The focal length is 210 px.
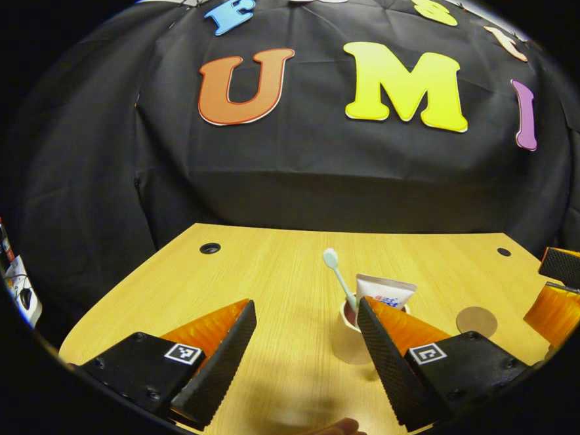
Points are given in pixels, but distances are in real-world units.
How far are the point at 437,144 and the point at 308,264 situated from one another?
46.9cm

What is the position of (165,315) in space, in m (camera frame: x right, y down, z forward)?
(-0.202, 0.174, 0.255)

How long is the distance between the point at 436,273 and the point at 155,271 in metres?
0.570

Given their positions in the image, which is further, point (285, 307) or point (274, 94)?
point (274, 94)

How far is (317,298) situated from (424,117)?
53.7 cm

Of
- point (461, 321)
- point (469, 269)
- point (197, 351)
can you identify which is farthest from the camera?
point (469, 269)

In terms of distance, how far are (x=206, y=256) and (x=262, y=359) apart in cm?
28.3

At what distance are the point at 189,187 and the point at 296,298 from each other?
47.1cm

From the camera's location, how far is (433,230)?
1.639ft

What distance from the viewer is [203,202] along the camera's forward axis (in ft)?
1.908

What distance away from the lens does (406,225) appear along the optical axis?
50.2 centimetres

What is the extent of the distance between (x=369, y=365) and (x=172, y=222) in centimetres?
68.4

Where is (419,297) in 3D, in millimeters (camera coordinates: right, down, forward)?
(211, 152, 275)

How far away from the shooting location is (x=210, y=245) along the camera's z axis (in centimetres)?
46.5

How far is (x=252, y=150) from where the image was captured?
50.1 cm

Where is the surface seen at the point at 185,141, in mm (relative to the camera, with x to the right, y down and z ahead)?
(-307, -247, 516)

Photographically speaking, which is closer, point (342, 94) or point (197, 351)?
point (197, 351)

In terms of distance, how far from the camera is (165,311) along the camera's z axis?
262 mm

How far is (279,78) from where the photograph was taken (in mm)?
444

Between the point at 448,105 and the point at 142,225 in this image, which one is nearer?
the point at 448,105

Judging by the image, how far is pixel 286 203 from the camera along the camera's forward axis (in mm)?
527

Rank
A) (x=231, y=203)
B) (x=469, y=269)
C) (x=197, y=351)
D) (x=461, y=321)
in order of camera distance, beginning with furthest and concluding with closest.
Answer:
(x=231, y=203) → (x=469, y=269) → (x=461, y=321) → (x=197, y=351)

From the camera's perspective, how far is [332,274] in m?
0.363
